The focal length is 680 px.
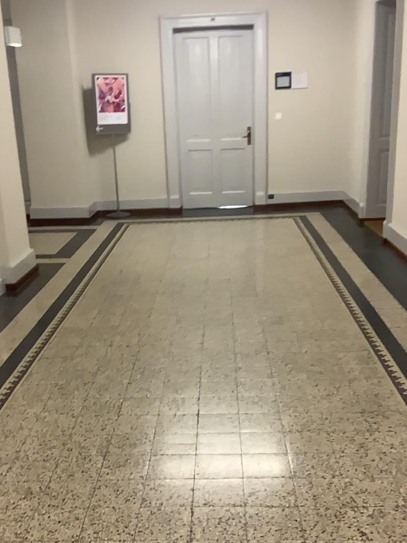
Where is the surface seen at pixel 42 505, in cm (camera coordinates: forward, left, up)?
(258, 62, -91)

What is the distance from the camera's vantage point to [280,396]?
3480 mm

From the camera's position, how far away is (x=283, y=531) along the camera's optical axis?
7.81 feet

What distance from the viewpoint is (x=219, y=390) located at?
3.58 m

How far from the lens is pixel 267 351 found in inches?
161

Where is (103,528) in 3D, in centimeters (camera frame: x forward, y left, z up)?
(243, 36, -94)

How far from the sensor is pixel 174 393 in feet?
11.6

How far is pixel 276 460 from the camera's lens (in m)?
2.86

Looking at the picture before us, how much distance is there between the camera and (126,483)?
2.72 metres

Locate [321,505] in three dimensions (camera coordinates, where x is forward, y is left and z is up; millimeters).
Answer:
(2525, -445, -880)

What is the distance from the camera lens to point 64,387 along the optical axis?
12.0 ft

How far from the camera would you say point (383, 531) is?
92.9 inches
